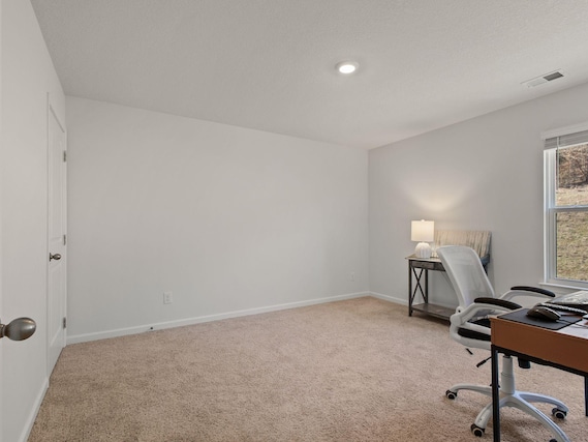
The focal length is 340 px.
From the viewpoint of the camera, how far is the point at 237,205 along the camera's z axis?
13.7ft

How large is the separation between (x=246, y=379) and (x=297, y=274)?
219 cm

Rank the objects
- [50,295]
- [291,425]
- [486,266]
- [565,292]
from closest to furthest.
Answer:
1. [291,425]
2. [50,295]
3. [565,292]
4. [486,266]

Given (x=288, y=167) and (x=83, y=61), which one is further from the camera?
(x=288, y=167)

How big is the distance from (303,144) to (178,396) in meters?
3.44

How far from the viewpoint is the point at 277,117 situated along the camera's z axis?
3821mm

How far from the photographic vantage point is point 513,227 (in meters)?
3.38

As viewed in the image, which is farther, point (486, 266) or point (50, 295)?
point (486, 266)

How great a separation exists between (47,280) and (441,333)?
3463mm

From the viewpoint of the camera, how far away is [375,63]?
8.37 ft

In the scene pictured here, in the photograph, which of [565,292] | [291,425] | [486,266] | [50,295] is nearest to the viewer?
[291,425]

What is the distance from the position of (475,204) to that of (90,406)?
3.95m

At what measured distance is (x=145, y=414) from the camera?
2.06 m

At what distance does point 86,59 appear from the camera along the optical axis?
8.42ft

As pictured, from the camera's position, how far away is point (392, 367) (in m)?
2.63

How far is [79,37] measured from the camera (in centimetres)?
229

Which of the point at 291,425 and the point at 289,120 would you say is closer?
the point at 291,425

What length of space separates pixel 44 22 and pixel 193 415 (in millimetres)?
2575

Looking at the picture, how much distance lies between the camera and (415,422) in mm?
1907

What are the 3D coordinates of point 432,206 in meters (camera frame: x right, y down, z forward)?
(1.78, -0.19, 4.25)

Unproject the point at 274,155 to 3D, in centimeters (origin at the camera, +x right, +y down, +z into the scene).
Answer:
(-25, -86, 445)

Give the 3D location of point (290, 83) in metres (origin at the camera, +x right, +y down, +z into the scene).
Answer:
(-0.02, -1.20, 2.93)

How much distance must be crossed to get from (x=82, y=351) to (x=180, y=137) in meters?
2.31
